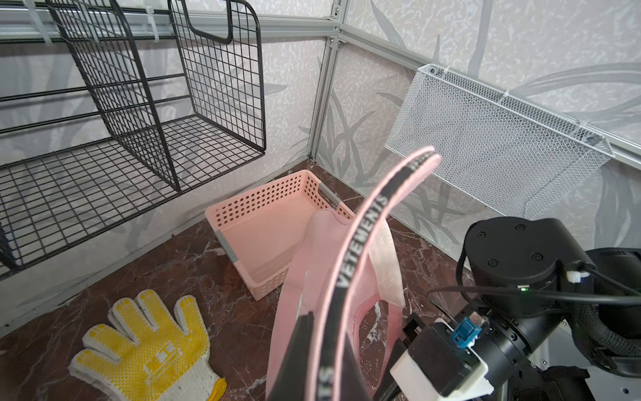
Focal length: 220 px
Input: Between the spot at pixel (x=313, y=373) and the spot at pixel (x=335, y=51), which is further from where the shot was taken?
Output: spot at pixel (x=335, y=51)
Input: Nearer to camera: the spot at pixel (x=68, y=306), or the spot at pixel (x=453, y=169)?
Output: spot at pixel (x=68, y=306)
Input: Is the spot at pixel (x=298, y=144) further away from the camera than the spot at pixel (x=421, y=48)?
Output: yes
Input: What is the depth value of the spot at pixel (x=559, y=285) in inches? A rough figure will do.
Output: 7
